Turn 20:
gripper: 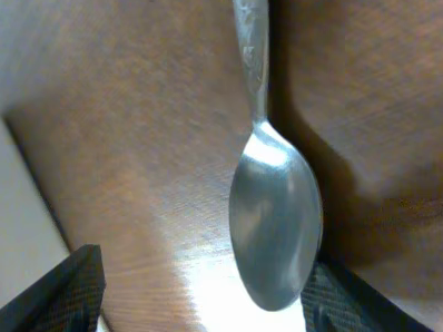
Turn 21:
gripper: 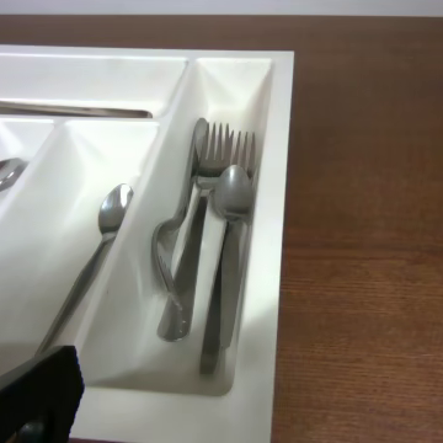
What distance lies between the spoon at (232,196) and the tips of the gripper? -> roughly 206 mm
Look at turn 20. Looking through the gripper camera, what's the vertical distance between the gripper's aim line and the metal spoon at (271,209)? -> up by 19 mm
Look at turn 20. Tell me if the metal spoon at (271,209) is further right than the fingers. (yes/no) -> yes
